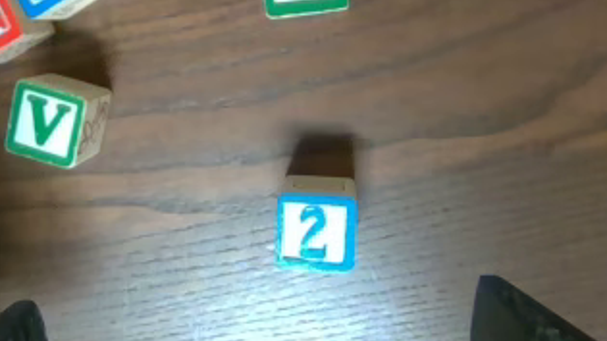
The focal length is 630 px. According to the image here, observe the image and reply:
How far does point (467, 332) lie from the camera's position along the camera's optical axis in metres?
0.280

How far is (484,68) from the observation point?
254mm

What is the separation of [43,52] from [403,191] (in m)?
0.166

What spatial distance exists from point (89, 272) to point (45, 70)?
0.094m

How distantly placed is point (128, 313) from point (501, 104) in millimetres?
186

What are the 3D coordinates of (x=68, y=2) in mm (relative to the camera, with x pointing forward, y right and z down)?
(228, -90, -64)

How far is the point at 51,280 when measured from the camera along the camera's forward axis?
0.936 ft

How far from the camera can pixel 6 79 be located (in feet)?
0.865

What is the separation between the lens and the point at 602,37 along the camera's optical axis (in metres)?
0.249

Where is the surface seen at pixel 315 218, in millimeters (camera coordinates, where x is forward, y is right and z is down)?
(240, 4, 18)

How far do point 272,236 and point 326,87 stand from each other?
68 millimetres

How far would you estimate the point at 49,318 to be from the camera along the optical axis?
0.951ft

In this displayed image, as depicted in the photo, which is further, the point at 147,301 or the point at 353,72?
the point at 147,301

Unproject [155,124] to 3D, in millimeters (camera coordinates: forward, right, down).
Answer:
(265, -64, -20)

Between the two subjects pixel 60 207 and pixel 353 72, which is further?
pixel 60 207

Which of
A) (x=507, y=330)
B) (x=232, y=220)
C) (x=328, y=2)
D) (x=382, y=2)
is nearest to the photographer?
(x=507, y=330)

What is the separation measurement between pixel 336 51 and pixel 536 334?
18.9 centimetres

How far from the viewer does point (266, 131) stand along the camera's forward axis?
10.39 inches

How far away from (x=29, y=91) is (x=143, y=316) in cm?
11.6

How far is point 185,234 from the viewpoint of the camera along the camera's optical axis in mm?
277

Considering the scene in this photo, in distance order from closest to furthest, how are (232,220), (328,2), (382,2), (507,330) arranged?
1. (507,330)
2. (328,2)
3. (382,2)
4. (232,220)

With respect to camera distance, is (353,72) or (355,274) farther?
(355,274)

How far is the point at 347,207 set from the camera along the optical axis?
9.37 inches
